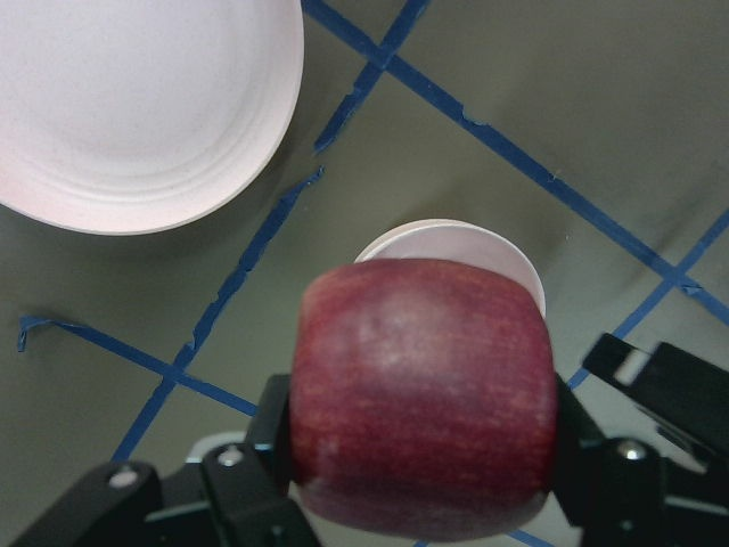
I want to know how far the spot at pixel (645, 309) is from the camera. Give it in millimeters. Tell me briefly. Answer: Depth: 367 mm.
Depth-wise, the spot at pixel (204, 468) or the spot at pixel (229, 92): which comes first? Tell me briefly. Answer: The spot at pixel (204, 468) is closer to the camera.
I'm wondering how far the spot at pixel (361, 242) is from the spot at pixel (402, 516). Give it in millimeters. Tell me briefly. Answer: Straight line: 219 mm.
What is the distance between the camera and the spot at pixel (402, 516) in millimeters? Tell me briefly. Answer: 123 mm or so.
What is the distance between the camera and the spot at pixel (361, 242) in millimeters? Tell me briefly. Answer: About 328 mm from the camera.
